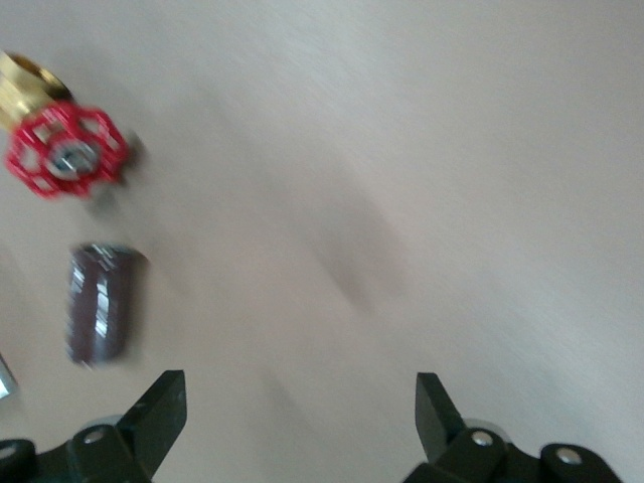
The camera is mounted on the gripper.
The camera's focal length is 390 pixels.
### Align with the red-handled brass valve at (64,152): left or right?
Left, I think.

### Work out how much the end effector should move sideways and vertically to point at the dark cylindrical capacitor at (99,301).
The offset is 4.3 inches left and 1.2 inches up.

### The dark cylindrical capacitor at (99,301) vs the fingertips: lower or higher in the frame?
The dark cylindrical capacitor at (99,301) is higher in the frame.

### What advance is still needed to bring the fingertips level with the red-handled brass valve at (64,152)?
Estimated 0.8 inches.

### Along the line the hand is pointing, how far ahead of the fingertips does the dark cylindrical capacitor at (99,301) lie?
Something like 1.6 inches.

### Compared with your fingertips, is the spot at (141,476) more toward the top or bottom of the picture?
The spot at (141,476) is nearer the bottom of the picture than the fingertips.

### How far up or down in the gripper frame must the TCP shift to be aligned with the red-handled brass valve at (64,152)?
Should be 4.1 inches up.

